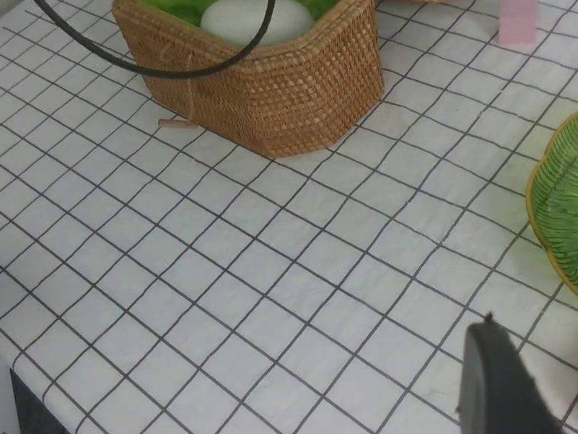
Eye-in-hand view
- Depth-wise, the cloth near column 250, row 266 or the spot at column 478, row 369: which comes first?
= spot at column 478, row 369
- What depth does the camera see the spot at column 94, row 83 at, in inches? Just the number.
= 31.0
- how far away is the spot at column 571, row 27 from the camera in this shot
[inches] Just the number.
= 26.2
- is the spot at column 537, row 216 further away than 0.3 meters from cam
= yes
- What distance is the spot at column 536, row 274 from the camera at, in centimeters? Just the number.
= 50.3
